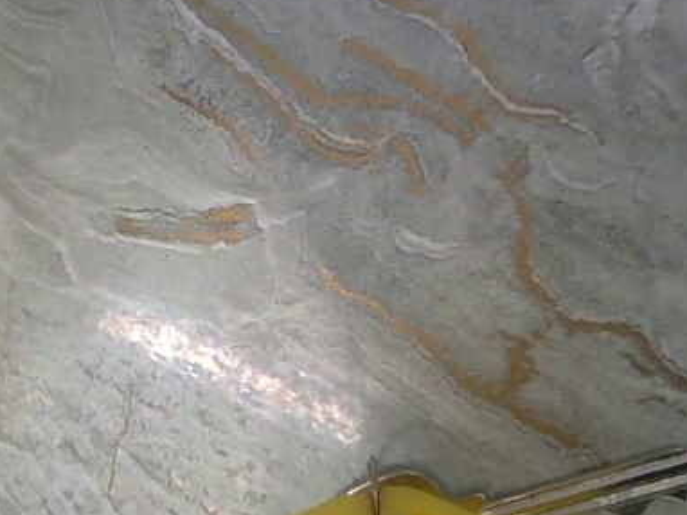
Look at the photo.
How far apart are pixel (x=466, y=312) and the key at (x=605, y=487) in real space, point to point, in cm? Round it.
3 centimeters
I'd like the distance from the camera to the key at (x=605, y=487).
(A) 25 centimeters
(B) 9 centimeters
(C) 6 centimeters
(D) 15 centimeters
B
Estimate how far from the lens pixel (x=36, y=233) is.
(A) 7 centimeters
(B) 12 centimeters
B
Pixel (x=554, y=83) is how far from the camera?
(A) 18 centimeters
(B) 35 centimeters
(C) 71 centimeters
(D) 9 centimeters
D
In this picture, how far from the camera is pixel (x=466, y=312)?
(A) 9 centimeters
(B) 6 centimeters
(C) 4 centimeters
A
